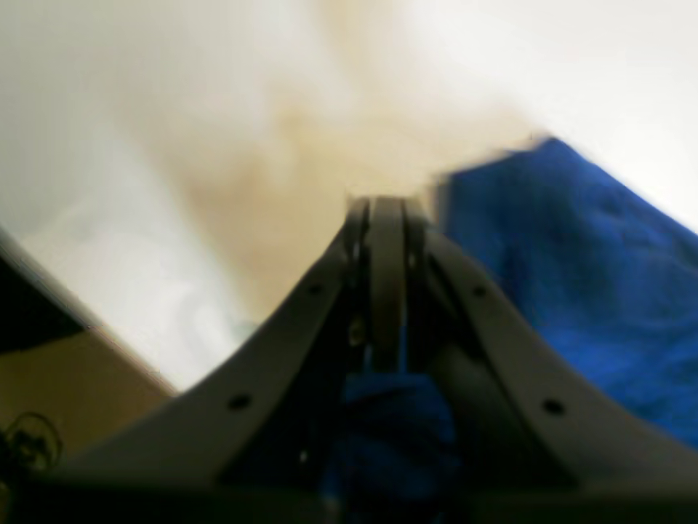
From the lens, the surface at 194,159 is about 23.3 centimeters away.
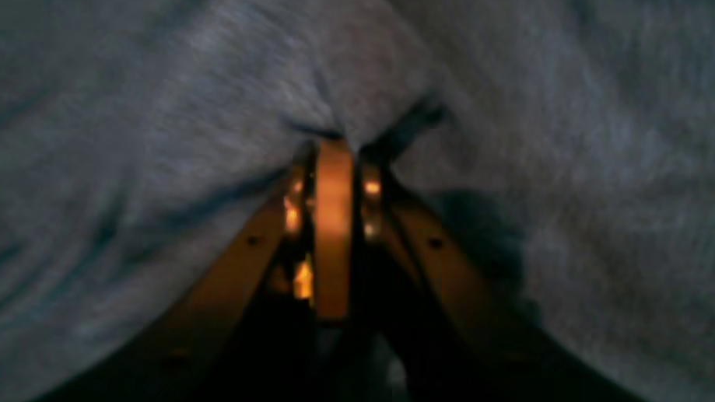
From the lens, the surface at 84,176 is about 15.4 centimeters away.
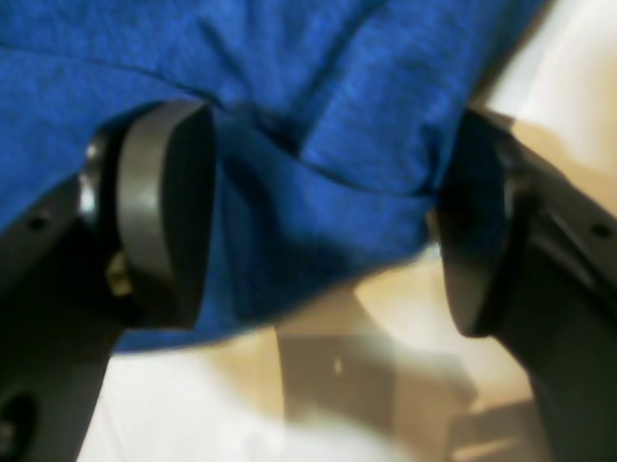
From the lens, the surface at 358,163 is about 10.0 centimeters away.
